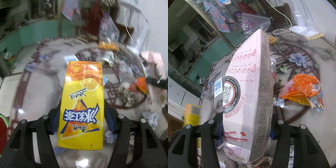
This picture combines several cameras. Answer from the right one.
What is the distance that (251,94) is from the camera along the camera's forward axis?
74 mm

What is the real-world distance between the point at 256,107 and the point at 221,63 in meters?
0.599

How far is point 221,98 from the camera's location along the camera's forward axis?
1.086 feet

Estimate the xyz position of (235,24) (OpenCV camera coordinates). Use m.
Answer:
(-0.191, -0.775, 0.797)

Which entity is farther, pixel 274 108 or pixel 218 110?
pixel 218 110

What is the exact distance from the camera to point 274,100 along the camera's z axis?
0.232 metres

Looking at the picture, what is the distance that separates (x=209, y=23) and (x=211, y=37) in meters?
2.232

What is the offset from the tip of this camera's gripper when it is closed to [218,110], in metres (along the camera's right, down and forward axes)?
(-0.130, 0.071, 0.174)

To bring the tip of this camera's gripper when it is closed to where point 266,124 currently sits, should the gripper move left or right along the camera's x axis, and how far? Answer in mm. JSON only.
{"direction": "right", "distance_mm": 24}

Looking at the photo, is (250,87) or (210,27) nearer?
(250,87)

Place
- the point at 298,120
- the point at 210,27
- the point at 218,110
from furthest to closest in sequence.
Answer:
the point at 210,27, the point at 218,110, the point at 298,120

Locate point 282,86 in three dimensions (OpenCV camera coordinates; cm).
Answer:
(10.0, 0.7, 24.7)

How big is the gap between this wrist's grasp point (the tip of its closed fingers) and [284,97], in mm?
115

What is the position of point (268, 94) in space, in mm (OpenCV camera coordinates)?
(17, 10, 80)

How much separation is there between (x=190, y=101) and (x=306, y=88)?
1993 mm

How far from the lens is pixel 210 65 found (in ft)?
8.692

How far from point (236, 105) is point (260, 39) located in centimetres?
8.6

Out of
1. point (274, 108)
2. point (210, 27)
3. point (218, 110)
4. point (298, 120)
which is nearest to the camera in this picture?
point (298, 120)

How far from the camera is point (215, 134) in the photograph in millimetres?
59

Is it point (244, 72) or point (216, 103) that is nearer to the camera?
point (244, 72)

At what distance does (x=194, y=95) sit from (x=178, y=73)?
70.3 centimetres

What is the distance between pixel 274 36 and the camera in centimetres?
46.5

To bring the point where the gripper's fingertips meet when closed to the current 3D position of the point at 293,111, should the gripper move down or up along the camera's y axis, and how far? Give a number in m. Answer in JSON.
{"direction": "down", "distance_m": 0.031}

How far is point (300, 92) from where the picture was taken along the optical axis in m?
0.161

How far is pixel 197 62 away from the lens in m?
2.039

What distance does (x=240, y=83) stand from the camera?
8.3 cm

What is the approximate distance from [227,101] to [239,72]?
0.035 metres
